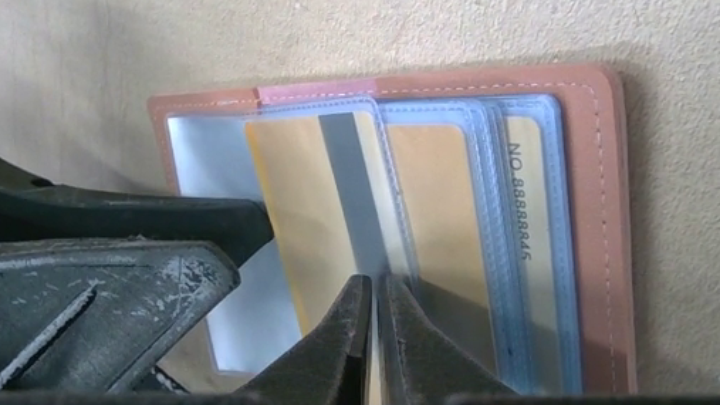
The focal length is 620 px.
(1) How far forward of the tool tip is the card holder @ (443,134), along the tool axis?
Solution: 13 millimetres
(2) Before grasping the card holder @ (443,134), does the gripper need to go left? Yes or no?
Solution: no
